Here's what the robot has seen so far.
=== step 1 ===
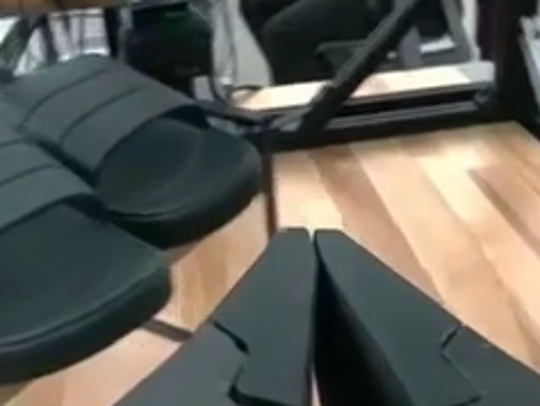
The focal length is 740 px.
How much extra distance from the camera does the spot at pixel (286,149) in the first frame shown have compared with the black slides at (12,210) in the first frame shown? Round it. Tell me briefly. 19 in more distance.
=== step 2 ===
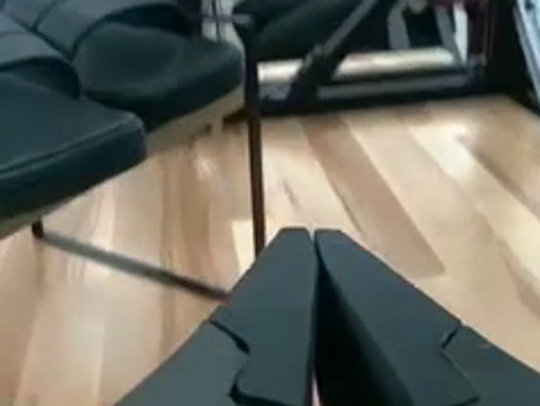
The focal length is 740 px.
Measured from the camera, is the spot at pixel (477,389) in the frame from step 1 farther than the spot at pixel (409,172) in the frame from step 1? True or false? False.
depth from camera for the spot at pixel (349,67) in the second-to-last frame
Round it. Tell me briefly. 30 in from the camera.
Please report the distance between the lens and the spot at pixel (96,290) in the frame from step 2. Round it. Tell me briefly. Estimated at 19 in.
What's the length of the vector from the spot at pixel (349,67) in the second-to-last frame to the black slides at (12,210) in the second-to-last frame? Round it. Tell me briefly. Around 21 in.
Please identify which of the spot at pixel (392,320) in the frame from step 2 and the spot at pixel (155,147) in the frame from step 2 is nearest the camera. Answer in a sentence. It looks like the spot at pixel (392,320) in the frame from step 2 is nearer.
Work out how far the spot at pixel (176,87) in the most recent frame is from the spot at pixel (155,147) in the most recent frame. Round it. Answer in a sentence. It comes to 1 in.
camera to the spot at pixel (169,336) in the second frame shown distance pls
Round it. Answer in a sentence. That's 18 in.
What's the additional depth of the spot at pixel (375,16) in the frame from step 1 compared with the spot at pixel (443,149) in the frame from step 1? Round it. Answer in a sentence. It's 56 in deeper.
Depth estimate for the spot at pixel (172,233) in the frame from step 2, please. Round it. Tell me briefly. About 22 in.
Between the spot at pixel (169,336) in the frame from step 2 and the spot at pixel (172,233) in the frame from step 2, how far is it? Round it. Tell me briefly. 5 in or so.
